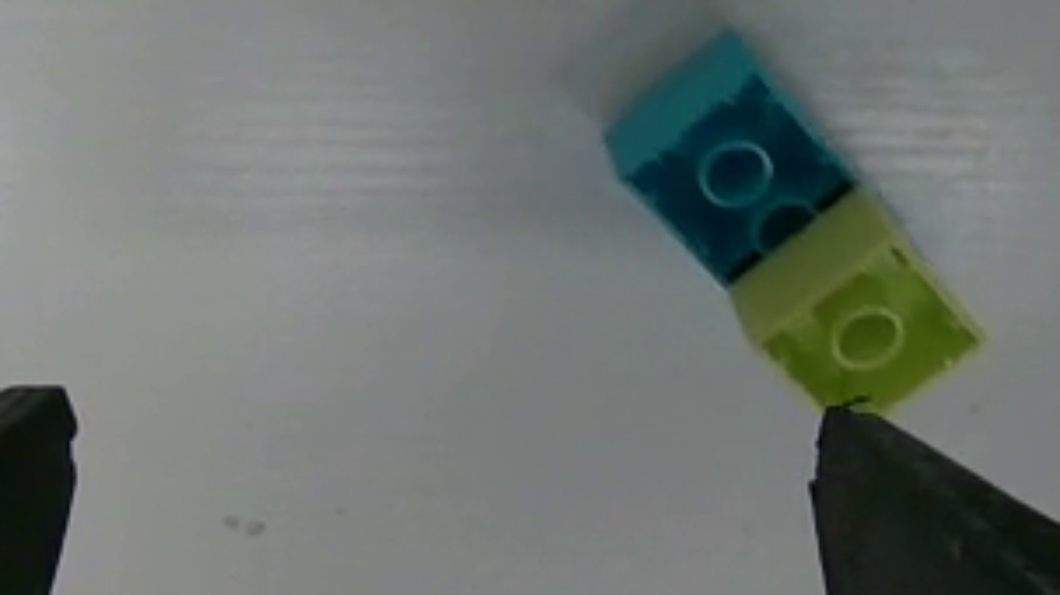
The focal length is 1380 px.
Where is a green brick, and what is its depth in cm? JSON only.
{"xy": [844, 306], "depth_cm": 24.1}
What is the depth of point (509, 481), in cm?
30.5
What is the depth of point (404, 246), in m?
0.27
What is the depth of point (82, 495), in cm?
29.8
